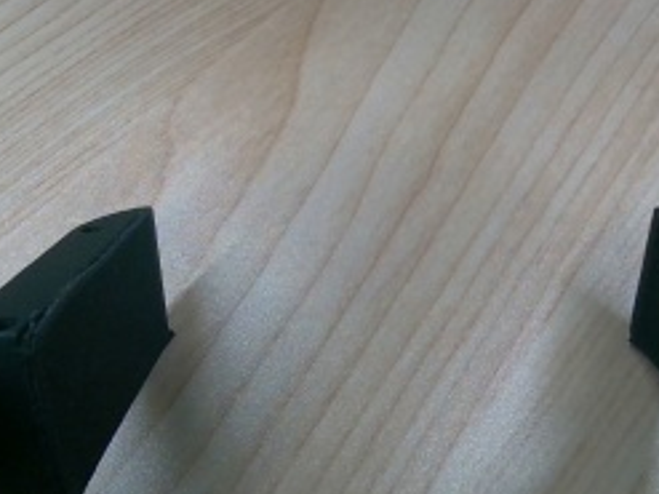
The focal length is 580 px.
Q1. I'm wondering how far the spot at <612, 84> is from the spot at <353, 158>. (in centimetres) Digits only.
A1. 5.8

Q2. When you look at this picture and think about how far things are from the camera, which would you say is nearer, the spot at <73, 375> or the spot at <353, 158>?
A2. spot at <73, 375>

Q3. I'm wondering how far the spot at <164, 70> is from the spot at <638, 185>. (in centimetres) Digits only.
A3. 10.1

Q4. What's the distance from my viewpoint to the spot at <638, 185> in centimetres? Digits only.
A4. 10.9

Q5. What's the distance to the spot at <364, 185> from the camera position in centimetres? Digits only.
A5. 11.2

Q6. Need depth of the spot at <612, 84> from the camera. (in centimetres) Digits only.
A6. 12.0

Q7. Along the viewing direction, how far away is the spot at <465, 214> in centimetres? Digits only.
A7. 10.8

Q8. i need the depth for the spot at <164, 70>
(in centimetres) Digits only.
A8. 12.5

